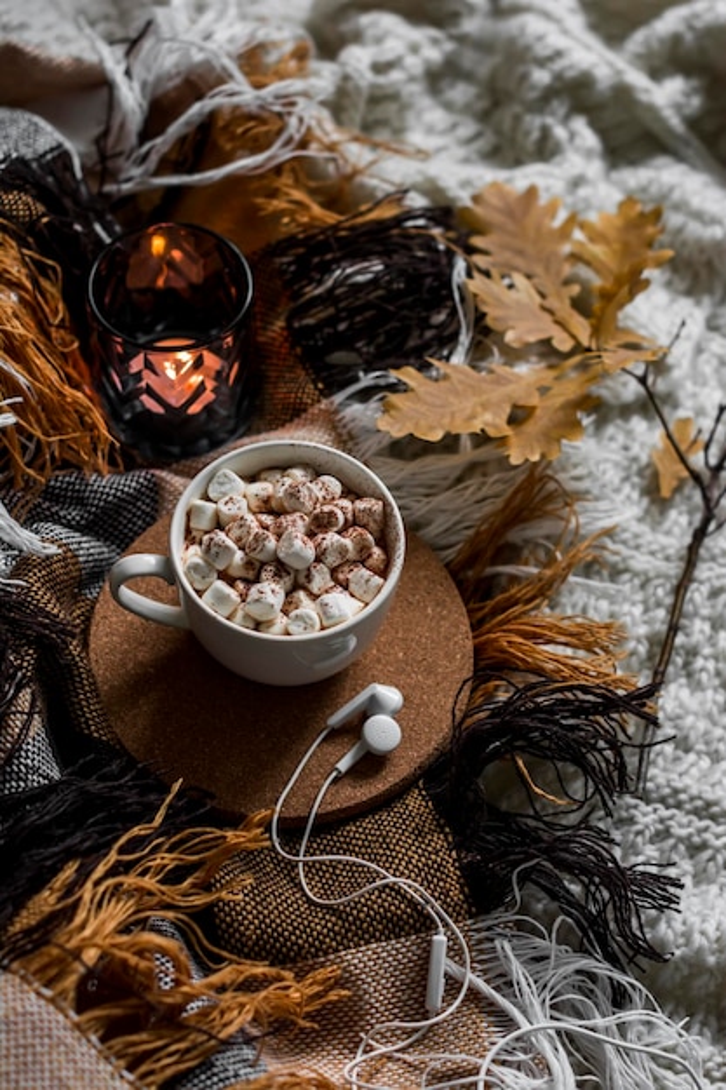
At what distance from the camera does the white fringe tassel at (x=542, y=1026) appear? 93.7 centimeters from the camera.
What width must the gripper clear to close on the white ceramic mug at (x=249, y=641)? Around 11.2 centimeters across.
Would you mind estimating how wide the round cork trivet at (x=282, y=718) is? About 17.2 centimeters.
